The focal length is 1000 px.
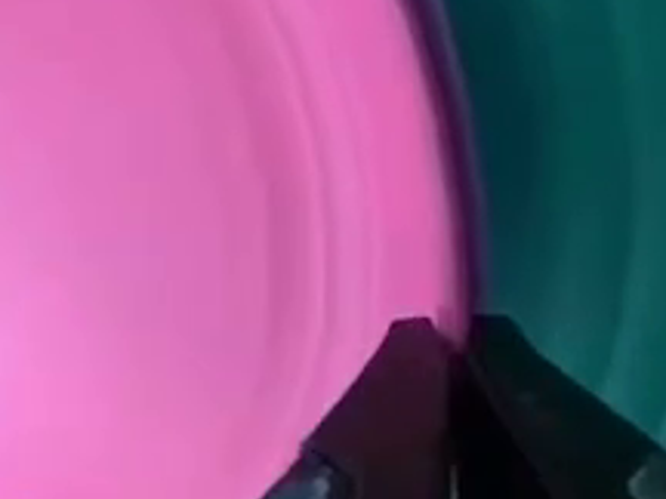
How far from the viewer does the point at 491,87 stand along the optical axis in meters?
0.140

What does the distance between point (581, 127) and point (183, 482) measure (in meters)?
0.085

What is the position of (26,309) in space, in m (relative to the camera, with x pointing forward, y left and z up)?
(0.170, 0.051, -0.010)

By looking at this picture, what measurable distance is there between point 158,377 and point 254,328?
0.021m

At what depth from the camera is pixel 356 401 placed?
81 mm

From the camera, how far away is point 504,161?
0.469ft

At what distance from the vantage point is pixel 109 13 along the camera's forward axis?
5.86 inches

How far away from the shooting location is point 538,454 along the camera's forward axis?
0.240ft

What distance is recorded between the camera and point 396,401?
81 millimetres

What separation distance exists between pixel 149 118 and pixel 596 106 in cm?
6.6

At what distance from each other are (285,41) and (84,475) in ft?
0.274

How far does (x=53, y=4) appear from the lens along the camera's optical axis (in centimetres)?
15.1

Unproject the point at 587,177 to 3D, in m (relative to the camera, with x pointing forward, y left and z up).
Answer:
(0.139, -0.036, 0.010)

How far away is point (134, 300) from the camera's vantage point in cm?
16.2

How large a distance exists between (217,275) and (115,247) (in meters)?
0.019

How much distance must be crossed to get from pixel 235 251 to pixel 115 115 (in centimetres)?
2.8

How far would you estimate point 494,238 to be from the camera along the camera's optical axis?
0.479ft

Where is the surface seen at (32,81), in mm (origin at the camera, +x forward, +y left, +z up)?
(157, 47, 27)
